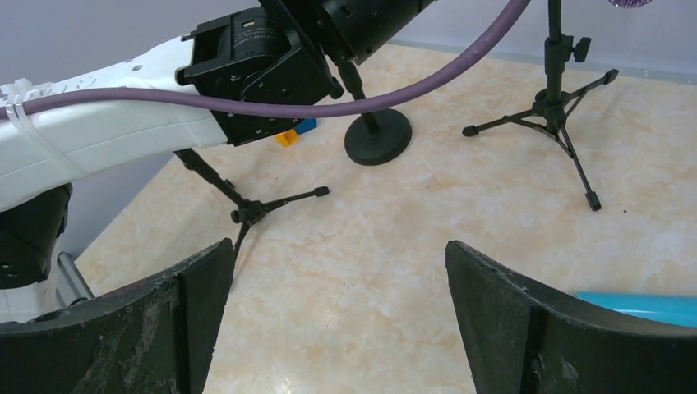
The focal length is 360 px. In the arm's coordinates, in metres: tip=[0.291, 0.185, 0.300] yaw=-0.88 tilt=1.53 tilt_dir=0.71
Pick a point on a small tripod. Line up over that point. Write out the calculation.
Small tripod: at (256, 209)
Going straight down, the gripper lands at: (438, 378)
Error right in the picture ≈ -0.233 m
Error up in the picture ≈ 0.245 m
Picture right, in the arm's axes = (cos(yaw), sin(yaw)) = (cos(-0.88), sin(-0.88)) = (0.637, -0.771)
Picture up, in the arm's axes = (-sin(yaw), cos(yaw)) = (0.771, 0.637)
Move = error right * picture right + error up * picture up = -0.233 * (0.637, -0.771) + 0.245 * (0.771, 0.637) = (0.040, 0.336) m
Goal = tip + move = (0.291, 0.185) + (0.040, 0.336) = (0.331, 0.521) m
Distance to move = sqrt(0.040^2 + 0.336^2) = 0.338 m
Lined up before the move (within 0.02 m)? 0.338 >= 0.02, so no
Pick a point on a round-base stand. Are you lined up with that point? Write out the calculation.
Round-base stand: at (379, 135)
Going straight down, the gripper lands at: (438, 378)
Error right in the picture ≈ -0.034 m
Error up in the picture ≈ 0.342 m
Picture right, in the arm's axes = (cos(yaw), sin(yaw)) = (cos(-0.88), sin(-0.88)) = (0.637, -0.771)
Picture up, in the arm's axes = (-sin(yaw), cos(yaw)) = (0.771, 0.637)
Move = error right * picture right + error up * picture up = -0.034 * (0.637, -0.771) + 0.342 * (0.771, 0.637) = (0.242, 0.244) m
Goal = tip + move = (0.291, 0.185) + (0.242, 0.244) = (0.533, 0.429) m
Distance to move = sqrt(0.242^2 + 0.244^2) = 0.344 m
Lined up (within 0.02 m)? 0.344 >= 0.02, so no
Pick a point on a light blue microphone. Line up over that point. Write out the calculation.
Light blue microphone: at (642, 306)
Going straight down, the gripper lands at: (438, 378)
Error right in the picture ≈ 0.190 m
Error up in the picture ≈ 0.038 m
Picture right, in the arm's axes = (cos(yaw), sin(yaw)) = (cos(-0.88), sin(-0.88)) = (0.637, -0.771)
Picture up, in the arm's axes = (-sin(yaw), cos(yaw)) = (0.771, 0.637)
Move = error right * picture right + error up * picture up = 0.190 * (0.637, -0.771) + 0.038 * (0.771, 0.637) = (0.150, -0.122) m
Goal = tip + move = (0.291, 0.185) + (0.150, -0.122) = (0.441, 0.063) m
Distance to move = sqrt(0.150^2 + (-0.122)^2) = 0.193 m
Lined up before the move (within 0.02 m)? 0.193 >= 0.02, so no
